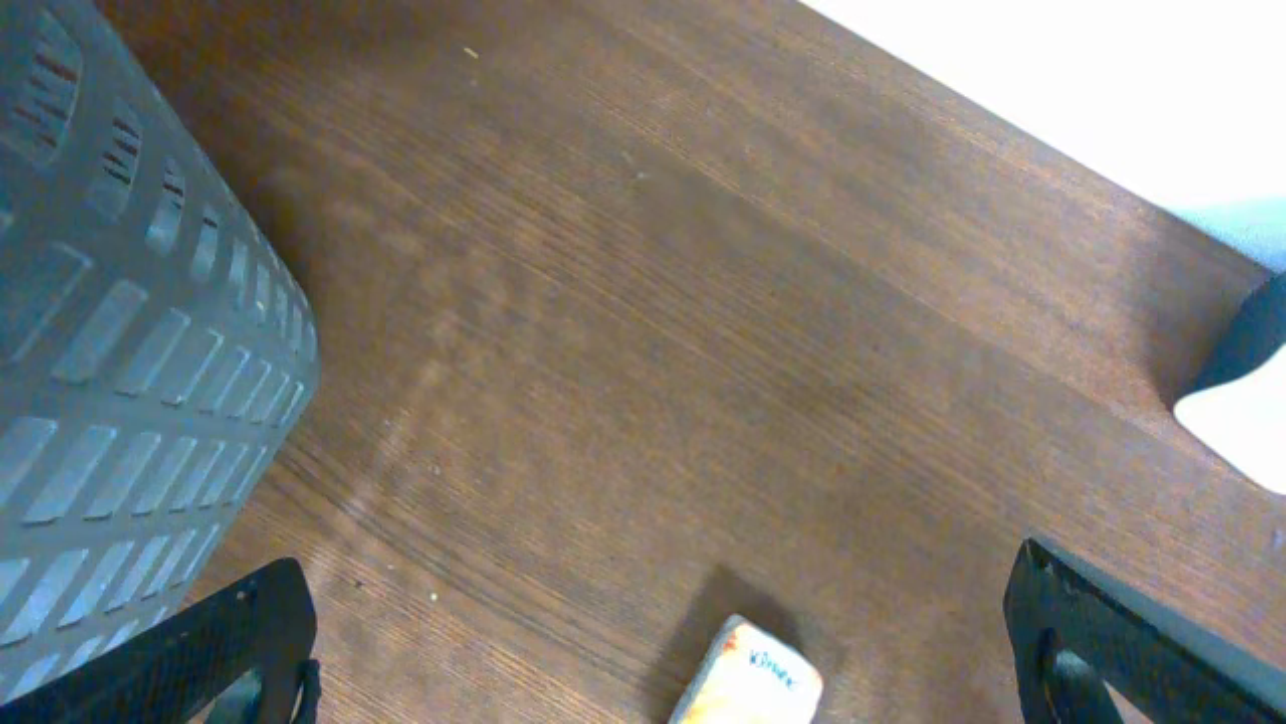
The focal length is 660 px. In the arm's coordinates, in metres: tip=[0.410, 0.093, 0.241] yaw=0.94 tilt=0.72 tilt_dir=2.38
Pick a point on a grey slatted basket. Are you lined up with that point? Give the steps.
Grey slatted basket: at (157, 332)
Where the gripper would land if lowered straight down: (585, 548)
Gap right in the image ≈ -0.124 m
Gap up in the image ≈ 0.060 m
Image right, in the arm's axes = (cos(yaw), sin(yaw)) = (cos(0.94), sin(0.94)) = (0.590, 0.808)
Image up, in the arm's axes = (-sin(yaw), cos(yaw)) = (-0.808, 0.590)
Move = gap right × image right + gap up × image up = -0.124 × (0.590, 0.808) + 0.060 × (-0.808, 0.590) = (-0.122, -0.065) m
Target = tip + move = (0.410, 0.093) + (-0.122, -0.065) = (0.288, 0.028) m
Distance to move = √((-0.122)² + (-0.065)²) = 0.138 m
Lined up (within 0.02 m)? 0.138 ≥ 0.02, so no
